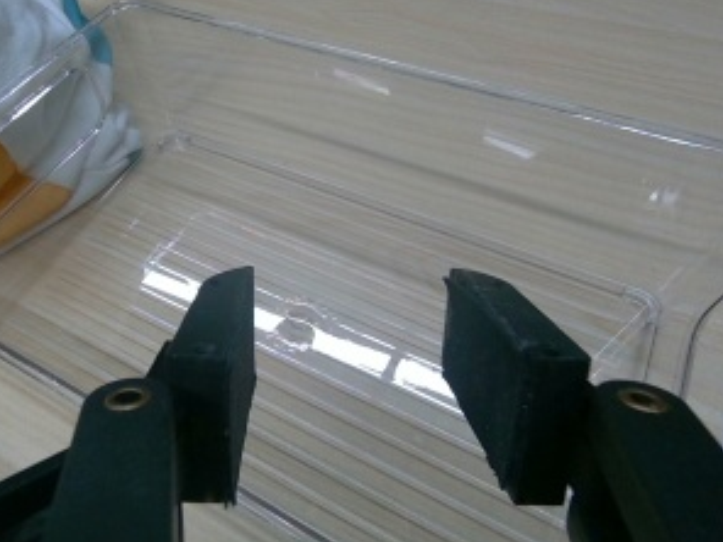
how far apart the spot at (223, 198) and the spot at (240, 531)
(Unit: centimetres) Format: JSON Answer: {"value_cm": 15.6}
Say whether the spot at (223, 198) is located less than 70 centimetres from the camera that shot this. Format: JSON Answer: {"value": true}
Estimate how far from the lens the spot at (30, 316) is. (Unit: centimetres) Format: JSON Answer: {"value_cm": 22.3}
